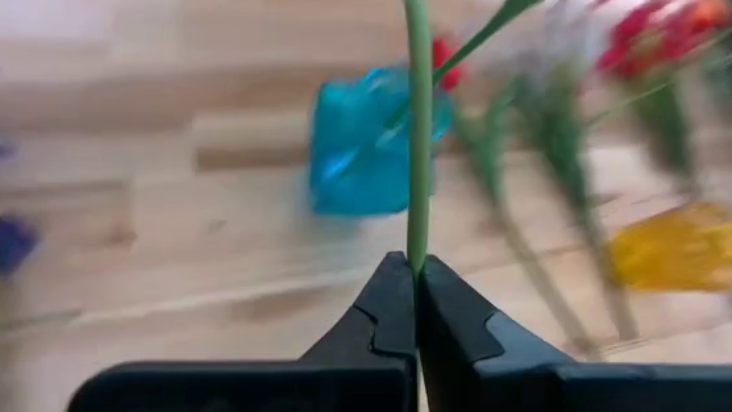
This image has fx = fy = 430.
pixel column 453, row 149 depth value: 0.356 metres
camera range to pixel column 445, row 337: 0.072 metres
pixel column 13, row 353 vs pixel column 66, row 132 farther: pixel column 66, row 132
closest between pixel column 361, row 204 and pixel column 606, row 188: pixel column 361, row 204
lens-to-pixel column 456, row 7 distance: 0.399 metres
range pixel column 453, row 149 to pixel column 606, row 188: 0.161 metres
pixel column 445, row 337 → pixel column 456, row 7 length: 0.396 metres
